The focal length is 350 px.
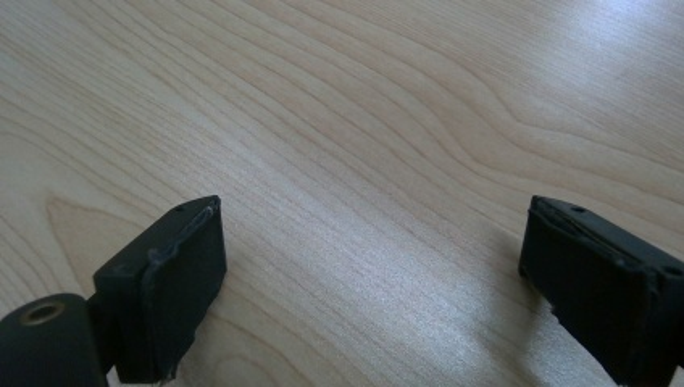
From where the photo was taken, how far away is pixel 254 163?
11.8 centimetres

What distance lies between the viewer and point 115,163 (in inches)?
4.65

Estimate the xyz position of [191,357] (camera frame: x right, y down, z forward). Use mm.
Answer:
(-39, 42, 90)

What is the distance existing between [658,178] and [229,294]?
14.0 centimetres

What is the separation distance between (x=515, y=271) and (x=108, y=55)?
17.1cm

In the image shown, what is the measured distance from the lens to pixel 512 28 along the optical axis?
0.490ft

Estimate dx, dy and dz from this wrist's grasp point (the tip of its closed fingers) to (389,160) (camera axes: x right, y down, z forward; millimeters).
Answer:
(7, -17, 5)

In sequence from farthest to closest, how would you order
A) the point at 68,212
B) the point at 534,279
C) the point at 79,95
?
the point at 79,95, the point at 68,212, the point at 534,279

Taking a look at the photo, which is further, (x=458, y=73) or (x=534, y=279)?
(x=458, y=73)

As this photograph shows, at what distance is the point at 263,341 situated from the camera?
0.300 feet

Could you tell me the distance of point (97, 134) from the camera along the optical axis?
124mm

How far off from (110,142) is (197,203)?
65mm

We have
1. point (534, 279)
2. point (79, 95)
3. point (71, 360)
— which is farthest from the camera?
point (79, 95)

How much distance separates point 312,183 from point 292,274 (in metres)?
0.03

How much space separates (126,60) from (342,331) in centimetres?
13.5

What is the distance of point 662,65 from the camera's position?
0.14 meters

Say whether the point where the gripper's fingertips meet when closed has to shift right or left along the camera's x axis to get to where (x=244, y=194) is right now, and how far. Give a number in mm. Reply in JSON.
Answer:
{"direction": "left", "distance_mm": 40}

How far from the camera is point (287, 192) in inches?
4.42

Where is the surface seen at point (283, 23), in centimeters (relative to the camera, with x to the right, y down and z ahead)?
(-2.5, -7.4, 15.1)

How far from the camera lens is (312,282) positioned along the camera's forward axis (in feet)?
0.32

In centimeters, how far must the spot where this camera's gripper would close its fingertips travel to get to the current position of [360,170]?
1.5

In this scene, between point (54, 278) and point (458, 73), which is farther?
point (458, 73)

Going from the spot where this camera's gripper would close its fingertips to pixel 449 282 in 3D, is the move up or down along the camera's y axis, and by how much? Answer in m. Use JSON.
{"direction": "down", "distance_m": 0.019}

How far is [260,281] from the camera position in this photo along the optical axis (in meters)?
0.10

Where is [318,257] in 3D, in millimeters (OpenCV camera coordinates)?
(-7, 19, 102)
